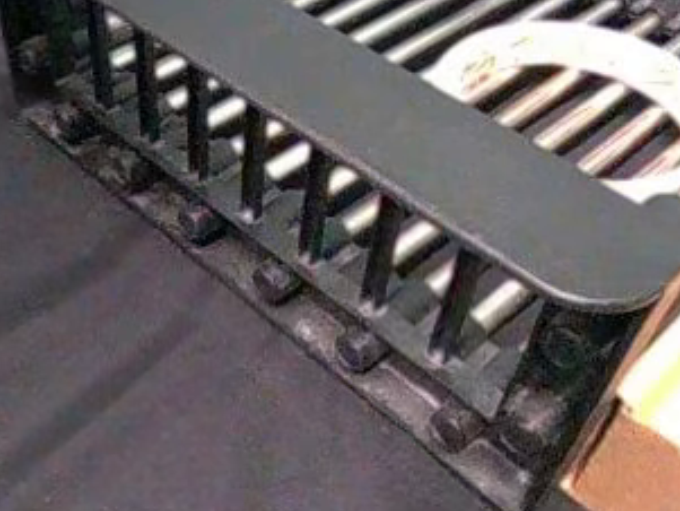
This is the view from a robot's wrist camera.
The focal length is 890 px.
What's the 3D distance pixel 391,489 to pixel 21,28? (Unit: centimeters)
Somewhere around 18.8 centimeters.

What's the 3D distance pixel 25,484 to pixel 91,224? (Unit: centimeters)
Somewhere around 9.3 centimeters.

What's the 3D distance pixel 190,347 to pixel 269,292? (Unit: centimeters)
Somewhere around 2.6 centimeters.

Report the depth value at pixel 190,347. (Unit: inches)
About 9.5 inches from the camera.

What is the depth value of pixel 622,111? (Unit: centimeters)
Approximately 32.8 centimeters.

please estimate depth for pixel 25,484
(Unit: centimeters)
20.5 centimeters or so.

